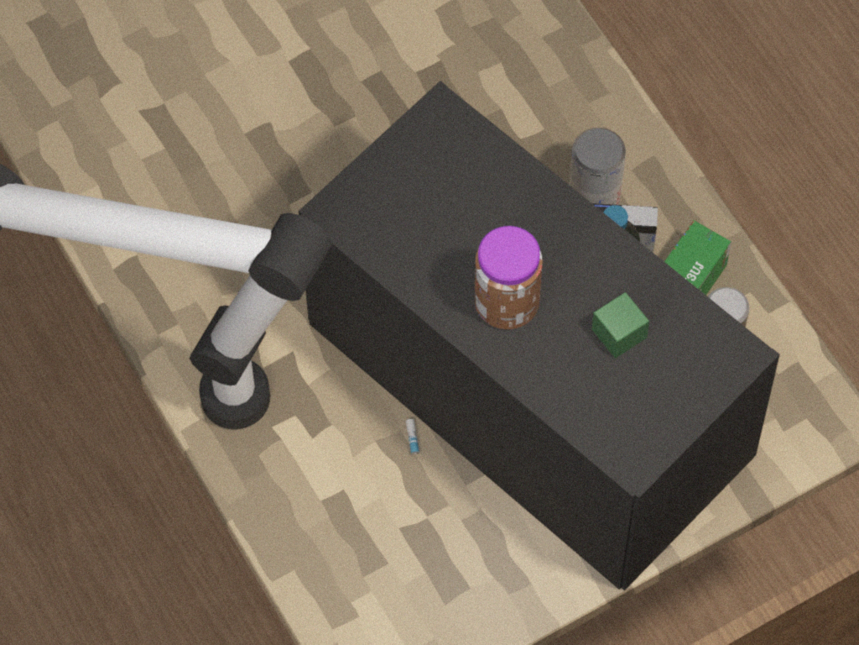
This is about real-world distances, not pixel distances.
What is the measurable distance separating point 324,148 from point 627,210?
40.8 cm

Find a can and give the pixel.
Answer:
[598, 165]

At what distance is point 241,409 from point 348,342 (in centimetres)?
15.5

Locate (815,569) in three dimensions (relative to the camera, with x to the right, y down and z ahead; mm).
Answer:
(570, 365, 4378)

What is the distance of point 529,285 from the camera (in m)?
3.270

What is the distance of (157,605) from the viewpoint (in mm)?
4356

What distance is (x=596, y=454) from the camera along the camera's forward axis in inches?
129.47

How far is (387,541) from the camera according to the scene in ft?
11.640

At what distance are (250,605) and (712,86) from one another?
44.75 inches

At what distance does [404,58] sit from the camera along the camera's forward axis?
12.620ft

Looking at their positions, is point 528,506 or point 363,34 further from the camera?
point 363,34

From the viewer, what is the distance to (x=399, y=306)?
3.390 m

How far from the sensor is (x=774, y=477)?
3.583 meters

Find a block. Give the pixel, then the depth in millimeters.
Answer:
(620, 325), 3310 millimeters

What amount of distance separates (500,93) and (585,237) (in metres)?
0.466

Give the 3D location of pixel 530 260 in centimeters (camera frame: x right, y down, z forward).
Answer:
(11.1, -6.8, 325.8)

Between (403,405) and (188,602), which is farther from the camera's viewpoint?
(188,602)

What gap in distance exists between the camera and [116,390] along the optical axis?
4511 mm
